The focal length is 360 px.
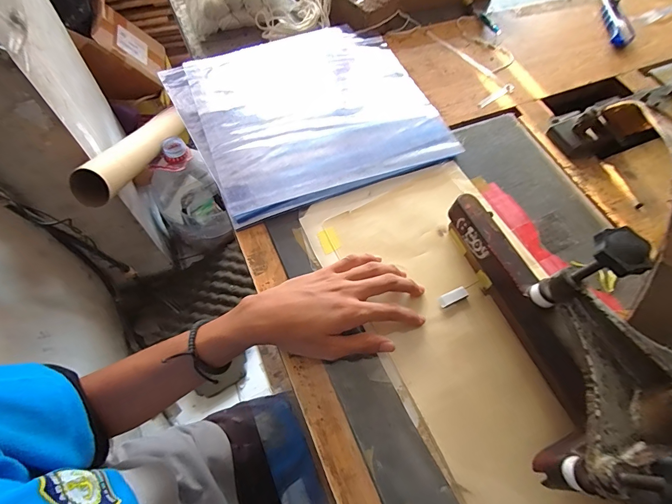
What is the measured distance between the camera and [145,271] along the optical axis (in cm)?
124.3

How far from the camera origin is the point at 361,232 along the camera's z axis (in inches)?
16.47

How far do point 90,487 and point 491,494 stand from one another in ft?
1.041

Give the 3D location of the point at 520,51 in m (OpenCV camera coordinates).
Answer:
(0.316, -0.345, 0.623)

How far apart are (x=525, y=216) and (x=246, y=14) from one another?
1.749 feet

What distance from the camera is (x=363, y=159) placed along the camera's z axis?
1.495 ft

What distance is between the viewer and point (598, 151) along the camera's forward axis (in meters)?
0.519

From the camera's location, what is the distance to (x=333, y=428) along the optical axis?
330 millimetres

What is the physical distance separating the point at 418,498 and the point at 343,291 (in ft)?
0.614

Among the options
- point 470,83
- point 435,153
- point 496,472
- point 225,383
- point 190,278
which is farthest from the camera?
point 190,278

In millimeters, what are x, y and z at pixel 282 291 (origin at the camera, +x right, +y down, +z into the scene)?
(-53, 39, 354)

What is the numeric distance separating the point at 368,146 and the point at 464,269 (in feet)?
0.642

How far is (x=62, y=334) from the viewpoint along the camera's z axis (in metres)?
0.849

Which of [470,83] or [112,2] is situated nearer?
[470,83]

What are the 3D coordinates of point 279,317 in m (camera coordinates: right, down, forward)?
(-0.051, 0.060, 0.330)

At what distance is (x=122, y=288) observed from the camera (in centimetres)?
122.4

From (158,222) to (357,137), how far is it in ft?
3.618

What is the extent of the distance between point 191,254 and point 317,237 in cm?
106.6

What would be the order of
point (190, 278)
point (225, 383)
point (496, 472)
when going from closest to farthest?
point (496, 472)
point (225, 383)
point (190, 278)

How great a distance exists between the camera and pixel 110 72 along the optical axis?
1171 millimetres

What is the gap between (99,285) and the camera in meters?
1.152

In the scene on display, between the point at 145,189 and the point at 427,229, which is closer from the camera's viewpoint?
the point at 427,229

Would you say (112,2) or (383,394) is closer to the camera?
(383,394)
